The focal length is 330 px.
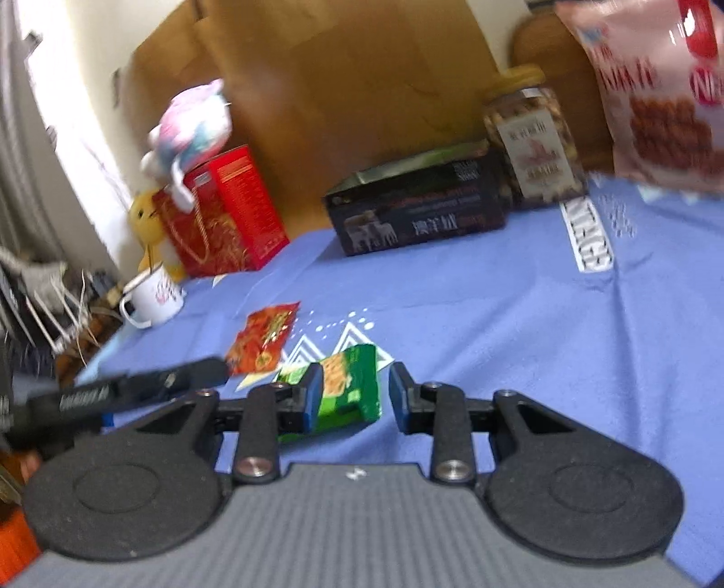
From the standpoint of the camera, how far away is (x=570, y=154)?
0.919ft

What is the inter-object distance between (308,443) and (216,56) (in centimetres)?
59.8

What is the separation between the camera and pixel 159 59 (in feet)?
1.560

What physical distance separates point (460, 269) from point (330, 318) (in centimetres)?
12.4

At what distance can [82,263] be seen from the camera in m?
0.808

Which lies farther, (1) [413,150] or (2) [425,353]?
(1) [413,150]

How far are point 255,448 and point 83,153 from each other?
97.1 cm

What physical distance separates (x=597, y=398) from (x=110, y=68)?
39.48 inches

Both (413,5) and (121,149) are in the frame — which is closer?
(413,5)

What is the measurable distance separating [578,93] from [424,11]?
22.2cm

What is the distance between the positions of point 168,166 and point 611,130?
625 millimetres

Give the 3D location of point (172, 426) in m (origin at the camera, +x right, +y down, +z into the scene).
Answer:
(-0.047, 0.036, 0.074)

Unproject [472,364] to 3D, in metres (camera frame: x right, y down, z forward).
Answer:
(0.068, 0.042, 0.182)

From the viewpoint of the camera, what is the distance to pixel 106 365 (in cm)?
46.1

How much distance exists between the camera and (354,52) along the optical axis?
0.386 meters

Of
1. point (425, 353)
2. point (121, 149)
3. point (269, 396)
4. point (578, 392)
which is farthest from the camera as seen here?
point (121, 149)

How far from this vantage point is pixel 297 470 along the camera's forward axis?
0.056 metres

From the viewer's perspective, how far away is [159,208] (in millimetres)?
547

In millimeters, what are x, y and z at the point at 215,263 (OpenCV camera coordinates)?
(-242, -48, 563)

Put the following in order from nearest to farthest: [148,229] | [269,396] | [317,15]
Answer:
[269,396], [317,15], [148,229]

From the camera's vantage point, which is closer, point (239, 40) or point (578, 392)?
point (578, 392)

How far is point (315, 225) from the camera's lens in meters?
0.590

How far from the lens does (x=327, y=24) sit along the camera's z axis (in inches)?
14.38
